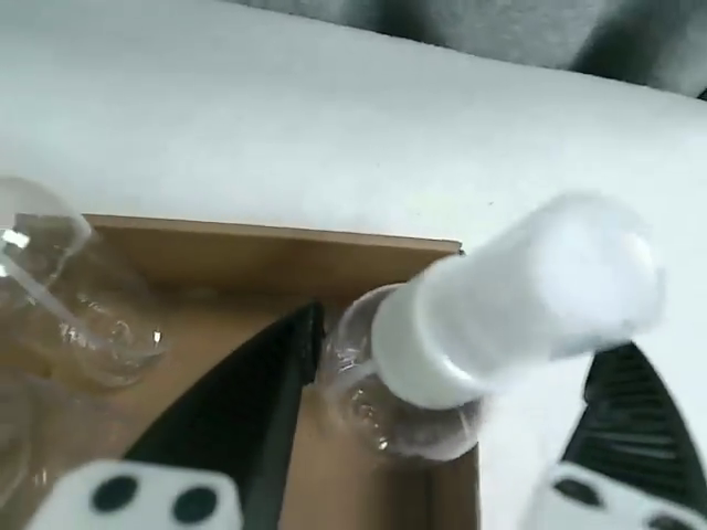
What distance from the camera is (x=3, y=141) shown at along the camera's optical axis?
10.07 inches

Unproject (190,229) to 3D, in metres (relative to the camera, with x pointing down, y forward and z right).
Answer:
(-0.013, 0.175, -0.061)

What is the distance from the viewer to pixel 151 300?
8.49 inches

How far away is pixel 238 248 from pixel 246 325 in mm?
42

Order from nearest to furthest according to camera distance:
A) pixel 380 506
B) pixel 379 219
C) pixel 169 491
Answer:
pixel 169 491, pixel 380 506, pixel 379 219

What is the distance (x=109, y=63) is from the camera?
0.932ft

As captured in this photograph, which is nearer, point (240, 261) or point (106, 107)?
point (240, 261)

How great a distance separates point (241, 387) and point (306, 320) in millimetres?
28

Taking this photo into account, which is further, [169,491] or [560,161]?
[560,161]

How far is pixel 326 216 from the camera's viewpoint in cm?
24.2

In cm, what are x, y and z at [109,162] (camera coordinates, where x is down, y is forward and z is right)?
(-5.2, 25.2, -12.9)

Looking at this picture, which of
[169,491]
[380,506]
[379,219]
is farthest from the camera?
[379,219]

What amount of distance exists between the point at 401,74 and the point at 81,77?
0.588 ft

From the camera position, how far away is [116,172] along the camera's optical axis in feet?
0.819

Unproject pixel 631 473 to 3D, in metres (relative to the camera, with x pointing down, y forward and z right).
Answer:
(0.034, 0.081, 0.043)

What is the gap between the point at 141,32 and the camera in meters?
0.297

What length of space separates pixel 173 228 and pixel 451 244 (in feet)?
0.328

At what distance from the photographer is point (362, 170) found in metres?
0.255

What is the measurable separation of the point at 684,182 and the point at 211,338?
9.75 inches

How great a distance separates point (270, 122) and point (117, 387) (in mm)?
151

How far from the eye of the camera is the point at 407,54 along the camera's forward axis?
29.5 cm

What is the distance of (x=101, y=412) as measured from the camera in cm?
19.4

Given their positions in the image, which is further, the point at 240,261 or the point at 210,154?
the point at 210,154
